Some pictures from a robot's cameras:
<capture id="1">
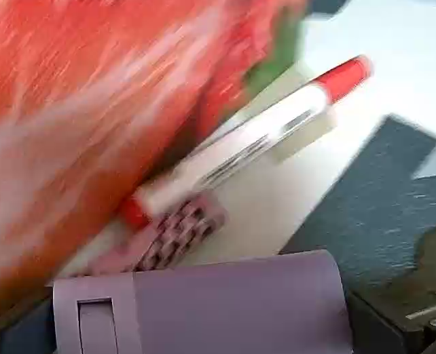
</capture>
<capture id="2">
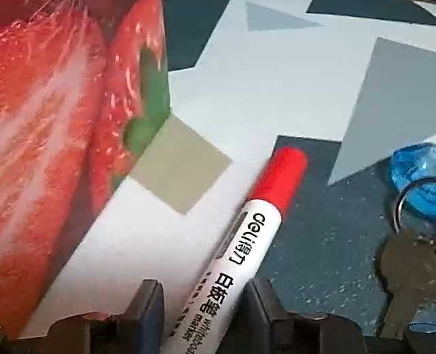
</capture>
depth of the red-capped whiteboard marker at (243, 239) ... 170 mm
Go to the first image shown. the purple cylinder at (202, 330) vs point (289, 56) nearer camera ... the purple cylinder at (202, 330)
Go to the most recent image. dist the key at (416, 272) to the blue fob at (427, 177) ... 41 mm
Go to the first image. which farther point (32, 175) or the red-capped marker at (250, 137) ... the red-capped marker at (250, 137)
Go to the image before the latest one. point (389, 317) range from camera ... 104 mm
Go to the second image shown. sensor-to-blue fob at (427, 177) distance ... 198 mm
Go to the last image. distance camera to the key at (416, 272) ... 181 mm
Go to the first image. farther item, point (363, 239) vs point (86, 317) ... point (363, 239)
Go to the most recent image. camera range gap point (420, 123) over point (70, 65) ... 95 mm
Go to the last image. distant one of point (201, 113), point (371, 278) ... point (201, 113)
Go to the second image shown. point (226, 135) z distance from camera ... 253 mm
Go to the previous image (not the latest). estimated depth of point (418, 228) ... 211 mm
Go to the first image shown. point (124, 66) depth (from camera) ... 160 mm
